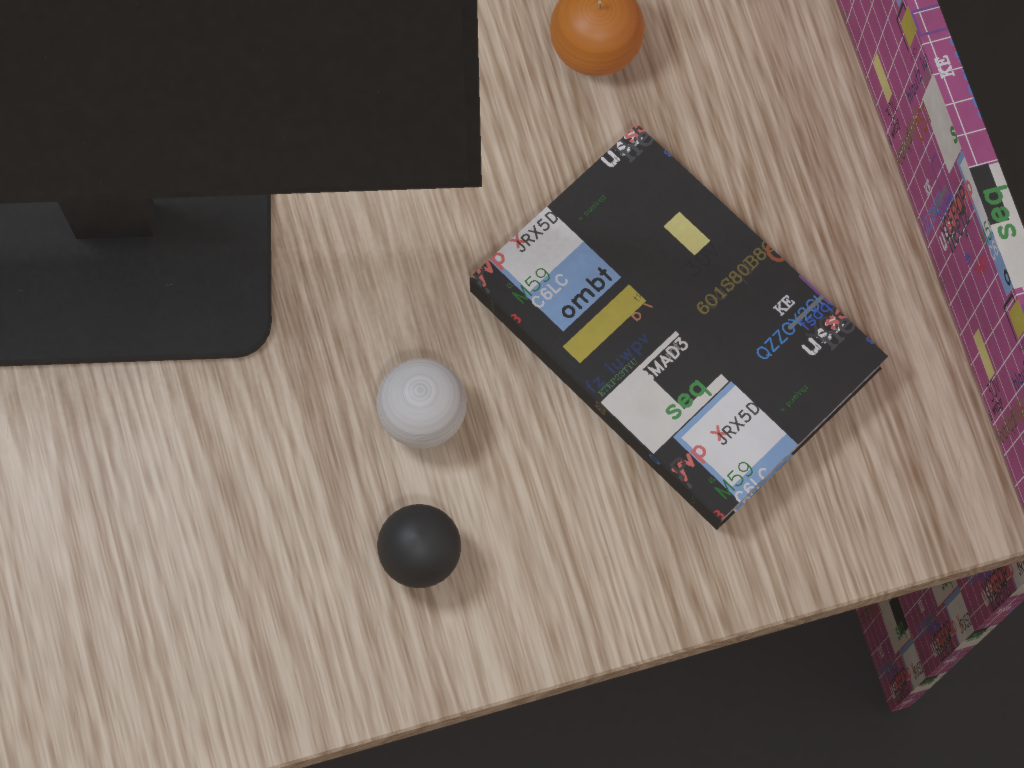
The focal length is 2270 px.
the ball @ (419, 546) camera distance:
4.9 feet
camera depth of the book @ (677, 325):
5.2 feet
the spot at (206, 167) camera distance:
4.8 feet
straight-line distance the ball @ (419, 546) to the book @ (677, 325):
0.8 feet
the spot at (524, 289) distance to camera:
5.2 feet
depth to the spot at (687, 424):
5.1 feet
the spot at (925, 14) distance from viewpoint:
5.0 feet
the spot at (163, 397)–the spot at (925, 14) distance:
1.9 feet
